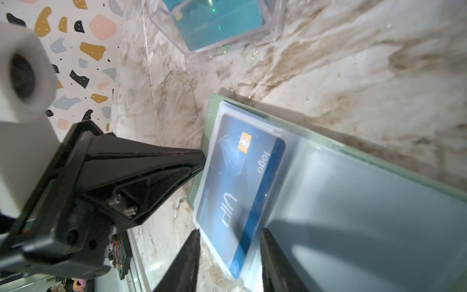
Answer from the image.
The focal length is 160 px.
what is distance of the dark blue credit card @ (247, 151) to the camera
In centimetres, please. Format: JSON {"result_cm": 9.7}
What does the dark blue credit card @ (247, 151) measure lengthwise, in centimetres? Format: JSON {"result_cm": 8.4}
